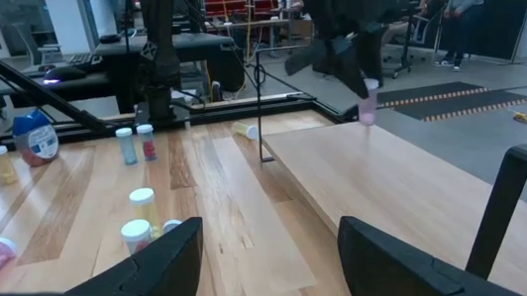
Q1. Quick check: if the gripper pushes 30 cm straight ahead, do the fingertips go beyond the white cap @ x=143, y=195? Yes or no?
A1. Yes

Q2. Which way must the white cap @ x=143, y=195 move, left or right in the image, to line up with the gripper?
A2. right

